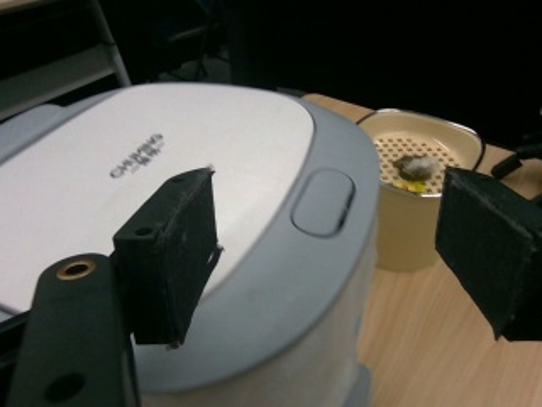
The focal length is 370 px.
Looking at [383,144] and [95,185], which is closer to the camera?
[95,185]

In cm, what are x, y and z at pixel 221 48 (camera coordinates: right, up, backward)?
(-32.2, 101.5, -244.0)

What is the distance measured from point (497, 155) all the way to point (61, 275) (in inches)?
25.06

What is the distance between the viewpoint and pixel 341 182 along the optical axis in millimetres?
163

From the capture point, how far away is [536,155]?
0.464 meters

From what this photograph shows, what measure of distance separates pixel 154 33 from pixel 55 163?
1.943 metres

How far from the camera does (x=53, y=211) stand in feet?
0.549

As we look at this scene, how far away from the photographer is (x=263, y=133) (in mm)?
193

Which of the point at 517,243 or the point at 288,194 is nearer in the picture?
the point at 517,243

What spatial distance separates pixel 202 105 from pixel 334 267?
0.441ft

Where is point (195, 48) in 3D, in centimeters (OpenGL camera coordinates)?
(-49.6, 103.2, -249.4)

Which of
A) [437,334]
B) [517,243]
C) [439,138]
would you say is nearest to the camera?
[517,243]

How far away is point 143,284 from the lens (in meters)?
0.077

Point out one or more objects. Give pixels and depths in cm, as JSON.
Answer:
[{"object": "grey oval push button", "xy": [322, 202], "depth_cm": 15.4}]

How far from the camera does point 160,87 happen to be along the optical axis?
9.74 inches

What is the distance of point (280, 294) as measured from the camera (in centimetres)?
12.8

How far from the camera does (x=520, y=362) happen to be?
1.076ft
